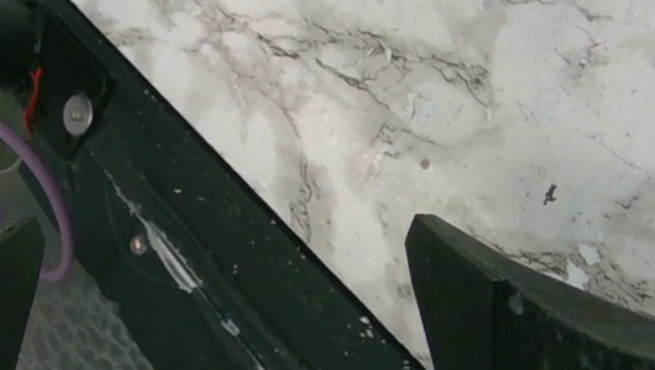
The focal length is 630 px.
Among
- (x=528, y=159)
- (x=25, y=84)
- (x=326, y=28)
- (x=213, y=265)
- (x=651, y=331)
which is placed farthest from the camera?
(x=25, y=84)

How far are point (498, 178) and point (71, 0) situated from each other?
31.5 cm

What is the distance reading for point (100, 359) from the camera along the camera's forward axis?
392 mm

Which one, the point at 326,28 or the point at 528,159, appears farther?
the point at 326,28

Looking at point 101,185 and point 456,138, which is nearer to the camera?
point 456,138

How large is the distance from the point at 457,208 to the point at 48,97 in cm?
29.4

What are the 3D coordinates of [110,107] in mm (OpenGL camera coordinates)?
(-142, 51, -394)

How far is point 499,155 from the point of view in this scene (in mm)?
271

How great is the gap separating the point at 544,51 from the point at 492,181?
5.7cm

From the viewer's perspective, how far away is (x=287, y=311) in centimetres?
32.4

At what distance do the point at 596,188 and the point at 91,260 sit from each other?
29.7 cm

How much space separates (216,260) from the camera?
348 mm

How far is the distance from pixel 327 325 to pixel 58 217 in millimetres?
205

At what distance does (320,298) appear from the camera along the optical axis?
0.315 m

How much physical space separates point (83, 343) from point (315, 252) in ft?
0.627

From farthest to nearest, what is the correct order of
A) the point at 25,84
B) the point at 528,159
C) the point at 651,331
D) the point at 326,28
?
the point at 25,84
the point at 326,28
the point at 528,159
the point at 651,331

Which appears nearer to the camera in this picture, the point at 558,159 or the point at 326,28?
the point at 558,159

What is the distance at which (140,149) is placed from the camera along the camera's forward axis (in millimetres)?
380

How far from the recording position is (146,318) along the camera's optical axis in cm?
37.1

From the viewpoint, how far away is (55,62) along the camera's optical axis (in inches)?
16.20

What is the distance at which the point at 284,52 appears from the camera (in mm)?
326

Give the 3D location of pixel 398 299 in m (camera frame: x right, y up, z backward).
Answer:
(0.031, -0.051, -0.293)

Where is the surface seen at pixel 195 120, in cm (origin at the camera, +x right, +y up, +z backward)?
(-7.7, 3.7, -35.6)
